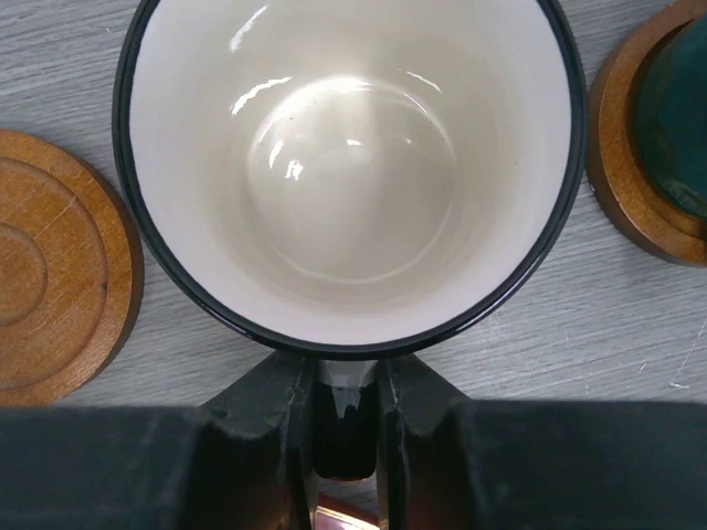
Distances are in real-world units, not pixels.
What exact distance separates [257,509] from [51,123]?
18.6cm

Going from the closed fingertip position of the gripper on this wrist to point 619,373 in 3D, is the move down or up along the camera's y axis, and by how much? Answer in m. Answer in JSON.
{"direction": "down", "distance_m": 0.026}

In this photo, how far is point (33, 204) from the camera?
0.181m

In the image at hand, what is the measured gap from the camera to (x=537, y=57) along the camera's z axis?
0.095 meters

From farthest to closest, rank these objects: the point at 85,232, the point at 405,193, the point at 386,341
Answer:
1. the point at 85,232
2. the point at 405,193
3. the point at 386,341

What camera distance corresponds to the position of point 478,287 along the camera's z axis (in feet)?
0.306

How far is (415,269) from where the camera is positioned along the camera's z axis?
4.37 inches

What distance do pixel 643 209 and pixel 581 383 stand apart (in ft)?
0.247

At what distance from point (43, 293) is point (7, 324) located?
0.018 m

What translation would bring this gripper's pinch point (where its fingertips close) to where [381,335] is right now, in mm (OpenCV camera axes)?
(7, -7, -58)

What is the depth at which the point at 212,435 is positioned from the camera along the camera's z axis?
0.045 metres

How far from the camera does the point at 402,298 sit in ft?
0.331

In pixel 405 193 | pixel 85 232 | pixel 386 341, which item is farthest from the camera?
pixel 85 232

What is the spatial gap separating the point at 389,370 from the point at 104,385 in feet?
0.482

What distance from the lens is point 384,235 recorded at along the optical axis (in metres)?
0.118

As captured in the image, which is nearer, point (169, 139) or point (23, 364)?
point (169, 139)

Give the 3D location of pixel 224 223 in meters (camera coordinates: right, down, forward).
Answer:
(-0.029, -0.009, 0.108)

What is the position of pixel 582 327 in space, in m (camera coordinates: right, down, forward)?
(0.096, 0.026, 0.198)

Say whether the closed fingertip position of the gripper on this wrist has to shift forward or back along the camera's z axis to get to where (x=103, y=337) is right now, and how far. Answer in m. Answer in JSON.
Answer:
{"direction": "forward", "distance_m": 0.032}

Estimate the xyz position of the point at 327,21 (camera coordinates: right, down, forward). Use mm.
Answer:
(-6, -54, 106)

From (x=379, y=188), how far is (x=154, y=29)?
0.193 feet

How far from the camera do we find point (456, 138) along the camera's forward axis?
0.373 feet

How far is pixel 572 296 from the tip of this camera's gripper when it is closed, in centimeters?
10.5

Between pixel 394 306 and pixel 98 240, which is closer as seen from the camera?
pixel 394 306

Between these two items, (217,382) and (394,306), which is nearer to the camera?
(394,306)

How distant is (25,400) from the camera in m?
0.181

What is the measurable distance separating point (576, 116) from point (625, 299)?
0.444 feet
